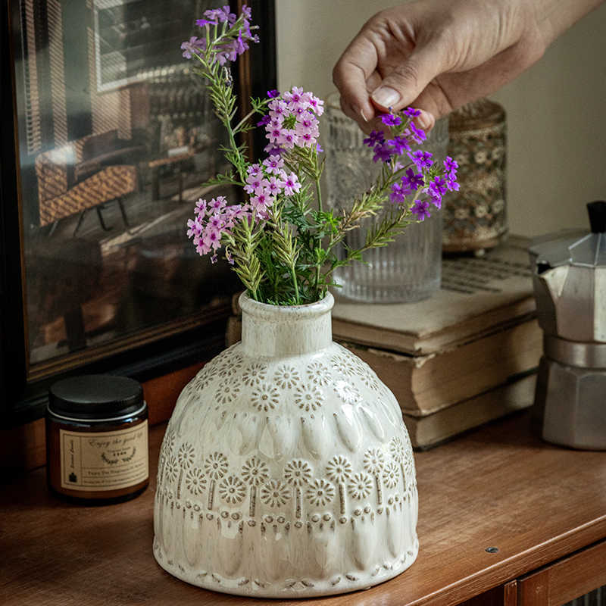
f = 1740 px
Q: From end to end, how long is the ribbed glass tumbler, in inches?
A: Around 6 in.
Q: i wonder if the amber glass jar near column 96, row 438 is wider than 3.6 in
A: No.
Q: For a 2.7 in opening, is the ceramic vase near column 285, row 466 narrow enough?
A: No.
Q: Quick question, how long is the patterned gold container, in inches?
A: Around 5 in.
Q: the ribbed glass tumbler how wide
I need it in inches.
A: Around 3 in.
